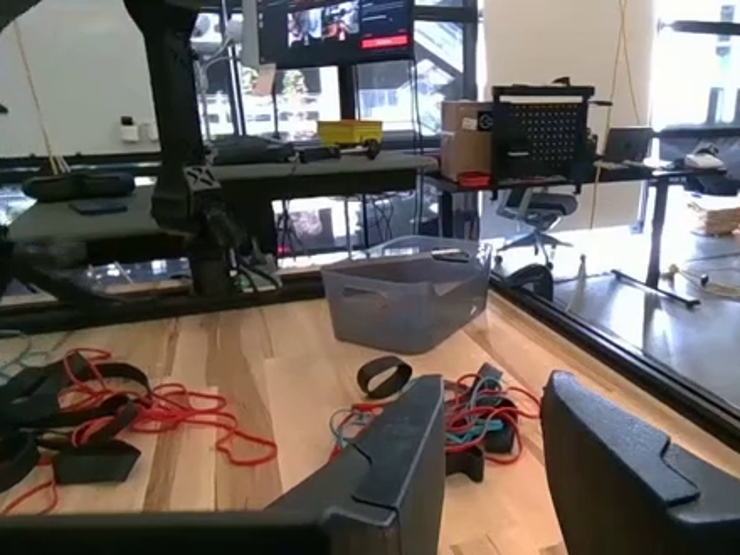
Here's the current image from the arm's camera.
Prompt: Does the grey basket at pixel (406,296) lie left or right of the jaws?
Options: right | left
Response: left

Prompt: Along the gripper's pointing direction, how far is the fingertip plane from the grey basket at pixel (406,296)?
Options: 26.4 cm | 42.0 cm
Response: 42.0 cm

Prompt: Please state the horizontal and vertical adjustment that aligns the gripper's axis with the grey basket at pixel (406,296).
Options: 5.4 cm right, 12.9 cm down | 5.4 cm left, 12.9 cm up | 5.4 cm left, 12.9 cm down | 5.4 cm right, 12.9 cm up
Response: 5.4 cm left, 12.9 cm down

